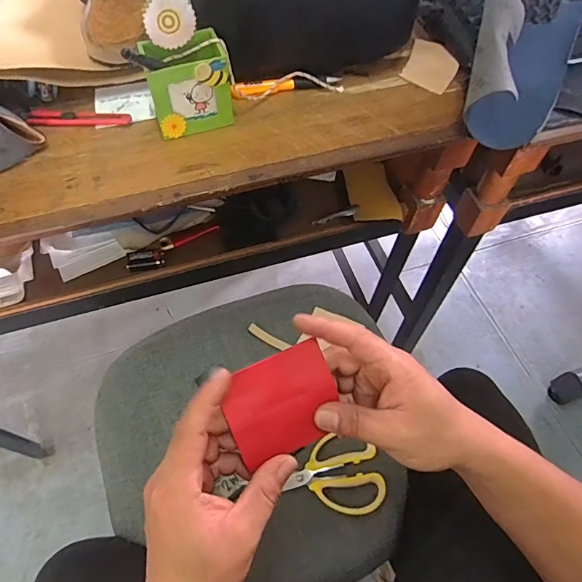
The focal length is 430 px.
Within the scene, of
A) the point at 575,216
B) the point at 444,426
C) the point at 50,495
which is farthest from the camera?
the point at 575,216

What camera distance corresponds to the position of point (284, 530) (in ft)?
1.638

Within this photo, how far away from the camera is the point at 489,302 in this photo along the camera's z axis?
4.143ft

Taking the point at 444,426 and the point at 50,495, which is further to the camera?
the point at 50,495

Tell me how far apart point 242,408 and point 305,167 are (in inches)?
9.98

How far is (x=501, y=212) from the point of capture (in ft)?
1.995

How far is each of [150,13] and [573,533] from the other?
527mm

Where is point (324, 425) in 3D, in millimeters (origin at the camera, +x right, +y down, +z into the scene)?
(22, 90, 296)

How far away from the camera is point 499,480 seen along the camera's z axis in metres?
0.303

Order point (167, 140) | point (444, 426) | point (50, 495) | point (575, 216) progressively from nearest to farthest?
1. point (444, 426)
2. point (167, 140)
3. point (50, 495)
4. point (575, 216)

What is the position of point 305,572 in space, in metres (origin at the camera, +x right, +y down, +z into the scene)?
(0.013, 0.304, 0.483)

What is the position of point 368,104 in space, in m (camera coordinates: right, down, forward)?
(0.085, -0.211, 0.485)

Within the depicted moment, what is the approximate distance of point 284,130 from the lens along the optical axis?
18.08 inches

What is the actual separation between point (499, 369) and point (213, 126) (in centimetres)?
100.3

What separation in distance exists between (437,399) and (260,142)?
304 mm

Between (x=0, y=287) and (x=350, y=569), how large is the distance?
21.08 inches

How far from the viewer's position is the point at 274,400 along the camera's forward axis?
0.295m

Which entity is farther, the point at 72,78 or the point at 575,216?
the point at 575,216

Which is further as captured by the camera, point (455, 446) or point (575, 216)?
point (575, 216)

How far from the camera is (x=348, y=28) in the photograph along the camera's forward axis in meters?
0.501

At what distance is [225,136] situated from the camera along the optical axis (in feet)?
1.483

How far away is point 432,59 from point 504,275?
0.936 m

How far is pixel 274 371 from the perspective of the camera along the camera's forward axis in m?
0.296
